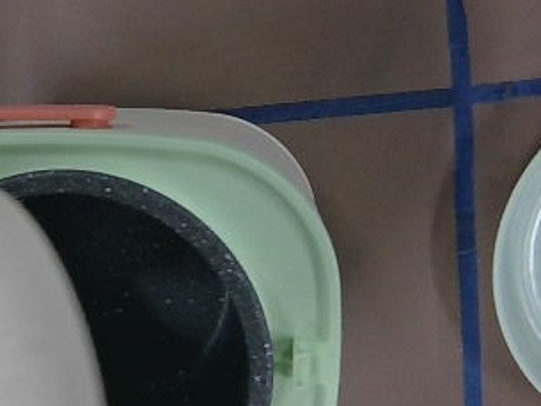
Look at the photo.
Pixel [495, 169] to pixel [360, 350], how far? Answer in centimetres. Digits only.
12.4
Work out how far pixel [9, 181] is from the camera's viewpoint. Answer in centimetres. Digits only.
27.1
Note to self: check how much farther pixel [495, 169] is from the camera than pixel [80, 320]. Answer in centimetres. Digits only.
22.7
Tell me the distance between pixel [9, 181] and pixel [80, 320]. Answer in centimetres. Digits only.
7.9
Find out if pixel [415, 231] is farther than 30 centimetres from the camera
Yes.
